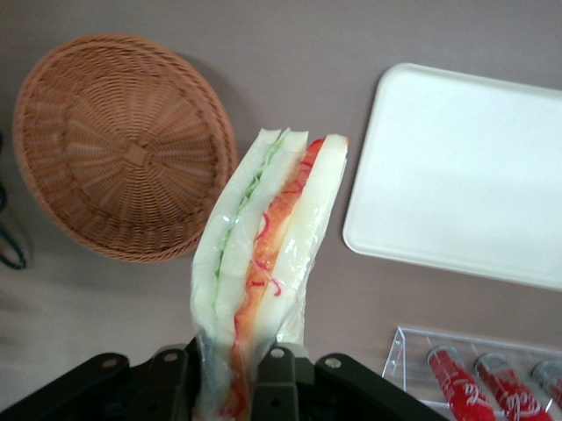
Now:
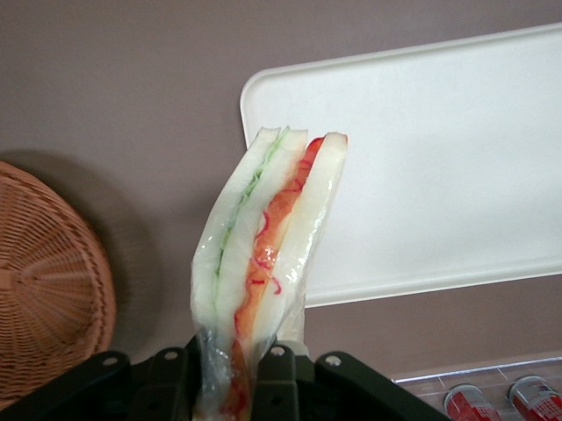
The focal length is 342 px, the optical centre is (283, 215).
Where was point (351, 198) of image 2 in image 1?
[429, 183]
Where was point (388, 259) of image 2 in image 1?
[435, 237]
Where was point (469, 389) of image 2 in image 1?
[451, 350]
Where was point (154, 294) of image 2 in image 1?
hidden
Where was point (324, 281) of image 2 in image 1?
[382, 239]
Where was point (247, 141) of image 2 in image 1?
[371, 113]
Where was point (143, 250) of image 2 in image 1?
hidden
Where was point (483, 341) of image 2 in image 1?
[475, 319]
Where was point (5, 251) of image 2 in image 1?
[149, 134]
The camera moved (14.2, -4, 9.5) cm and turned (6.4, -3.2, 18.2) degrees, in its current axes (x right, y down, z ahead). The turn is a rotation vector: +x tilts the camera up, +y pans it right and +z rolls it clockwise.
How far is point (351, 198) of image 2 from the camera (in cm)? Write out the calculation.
In image 1: (429, 183)
Lens distortion: small
Corrected for the turn = (429, 183) rotated by (-6.4, 3.2, -18.2) degrees = (438, 173)
Shift in x = 438 - 351 = 87 px
Pixels from centre = 438 - 283 = 155 px
Depth = (focal length · move right - pixels from centre · move ahead) / shift = (342 · 14.2 - 155 · 9.5) / 87 = (4856.4 - 1472.5) / 87 = 3383.9 / 87 = 38.9 cm
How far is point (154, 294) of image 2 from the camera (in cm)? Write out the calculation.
In image 1: hidden, so can't triangulate
Estimated depth ≈ 41.3 cm
